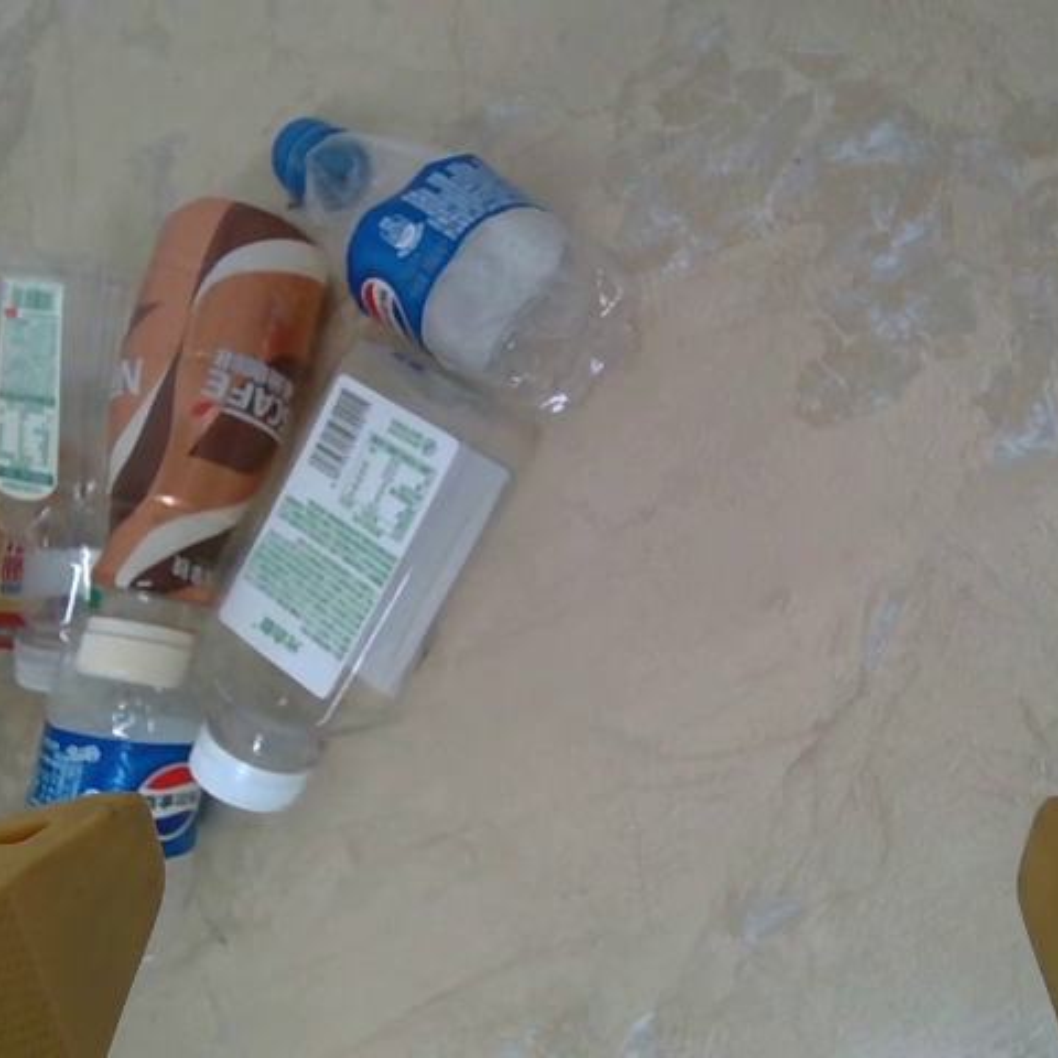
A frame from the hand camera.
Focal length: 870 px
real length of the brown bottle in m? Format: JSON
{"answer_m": 0.134}

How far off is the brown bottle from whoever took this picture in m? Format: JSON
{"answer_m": 0.280}

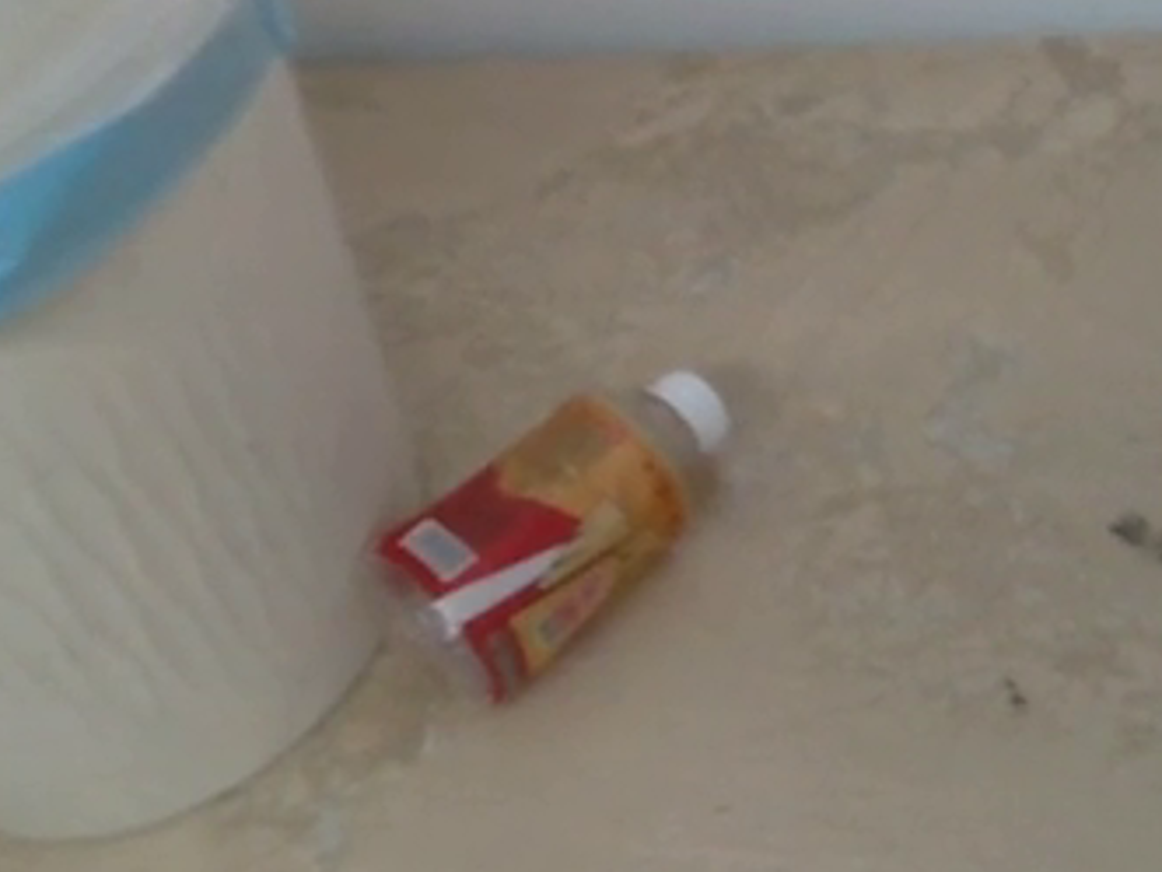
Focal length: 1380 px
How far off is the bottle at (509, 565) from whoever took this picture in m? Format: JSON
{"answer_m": 0.419}

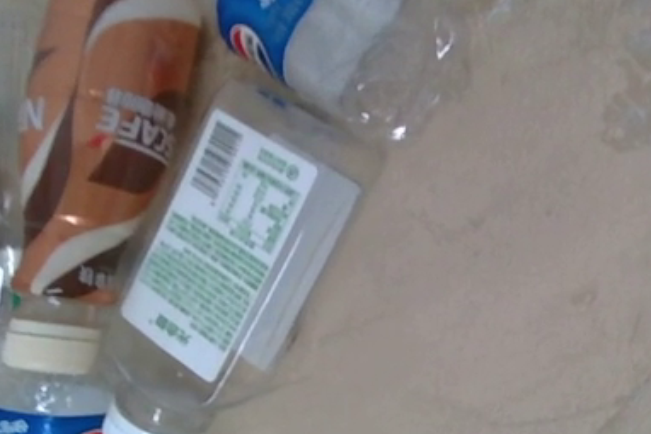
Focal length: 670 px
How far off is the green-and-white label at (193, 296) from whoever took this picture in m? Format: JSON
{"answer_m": 0.257}

